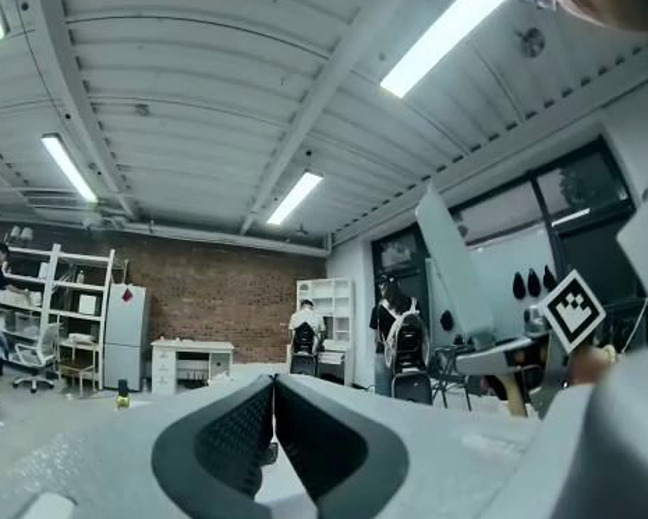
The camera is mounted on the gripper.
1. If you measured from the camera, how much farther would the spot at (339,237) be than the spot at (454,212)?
1.42 m
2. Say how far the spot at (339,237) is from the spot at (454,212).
2.10 m
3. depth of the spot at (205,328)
3.09 m
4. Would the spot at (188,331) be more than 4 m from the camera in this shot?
no
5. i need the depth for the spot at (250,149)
2.02 m
